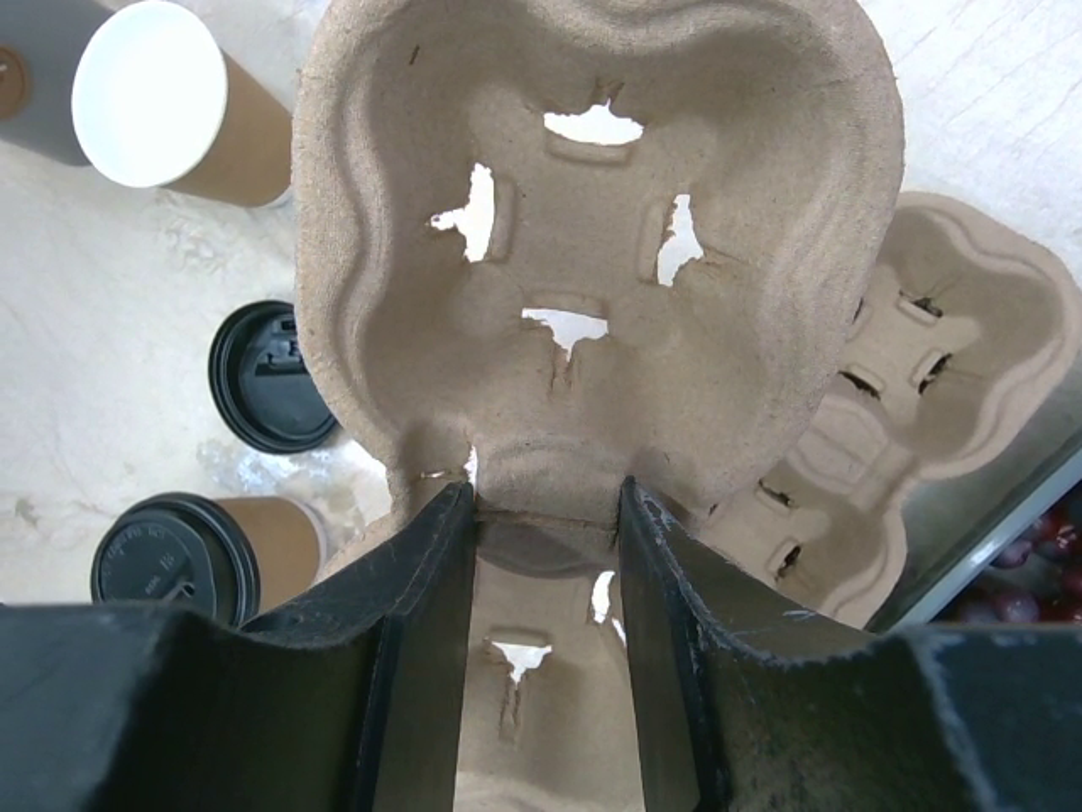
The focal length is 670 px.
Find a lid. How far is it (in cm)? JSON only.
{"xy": [264, 393], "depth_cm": 40.6}
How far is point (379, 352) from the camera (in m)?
0.130
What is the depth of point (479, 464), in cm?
13.8
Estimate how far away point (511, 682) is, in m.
0.175
